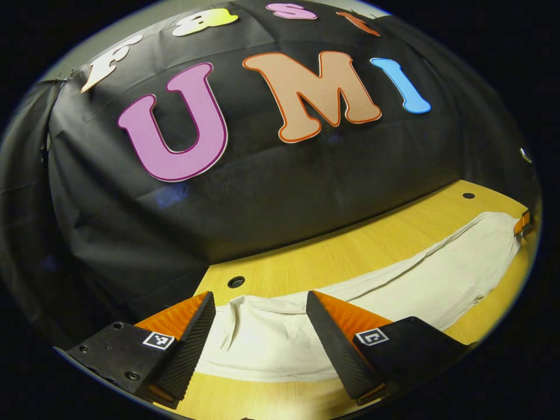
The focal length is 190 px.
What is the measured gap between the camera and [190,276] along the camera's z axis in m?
0.546

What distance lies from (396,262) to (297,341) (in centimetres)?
25.6

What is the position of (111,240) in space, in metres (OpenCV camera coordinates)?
(-0.552, 0.112, 0.421)

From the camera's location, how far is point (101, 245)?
407mm

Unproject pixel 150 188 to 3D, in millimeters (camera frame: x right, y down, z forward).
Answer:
(-345, -70, 413)

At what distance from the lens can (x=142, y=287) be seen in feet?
1.625

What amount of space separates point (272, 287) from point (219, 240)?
22.2cm

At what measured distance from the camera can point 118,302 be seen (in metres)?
0.467

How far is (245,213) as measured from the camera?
0.483 metres

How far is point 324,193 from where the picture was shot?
0.484 meters

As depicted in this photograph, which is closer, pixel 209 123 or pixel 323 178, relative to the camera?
pixel 209 123

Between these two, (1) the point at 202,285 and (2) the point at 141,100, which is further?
(1) the point at 202,285

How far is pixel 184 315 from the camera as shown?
9.1cm

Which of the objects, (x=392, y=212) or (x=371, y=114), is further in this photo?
(x=392, y=212)

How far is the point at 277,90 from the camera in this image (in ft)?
1.178

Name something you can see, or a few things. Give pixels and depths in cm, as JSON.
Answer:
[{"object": "yellow wooden table", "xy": [308, 256], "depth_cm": 48.6}]

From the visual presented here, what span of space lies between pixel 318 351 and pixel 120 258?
65.3cm

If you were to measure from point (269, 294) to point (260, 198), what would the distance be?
0.267 meters
